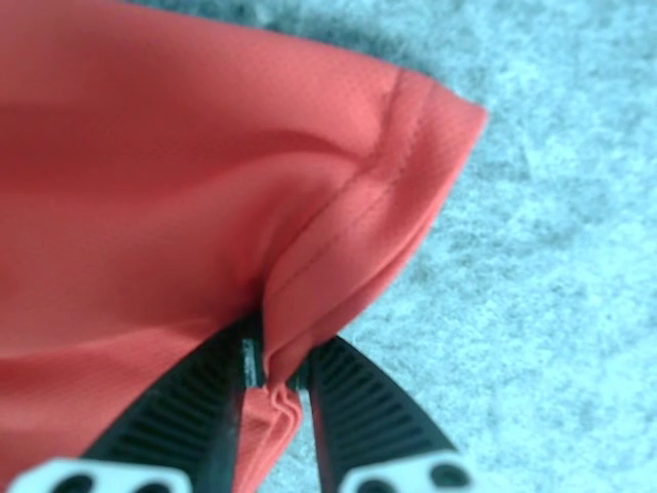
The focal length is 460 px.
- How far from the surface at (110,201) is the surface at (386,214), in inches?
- approximately 2.4 in
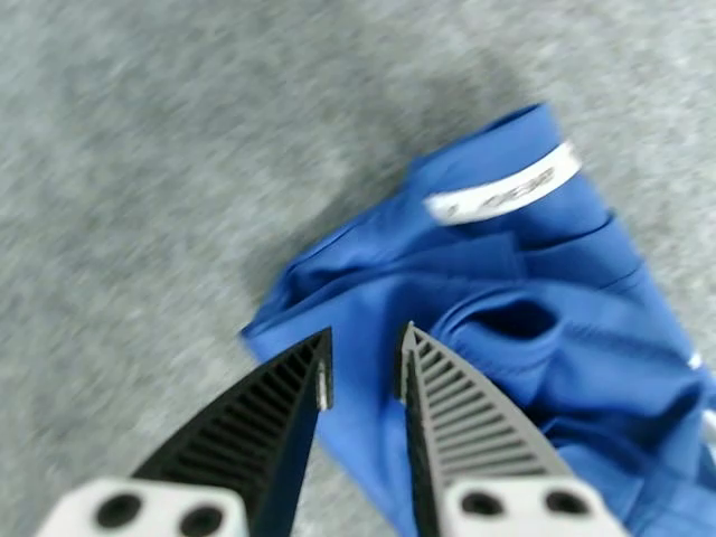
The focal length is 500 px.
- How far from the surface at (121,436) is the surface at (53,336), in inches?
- approximately 1.6 in
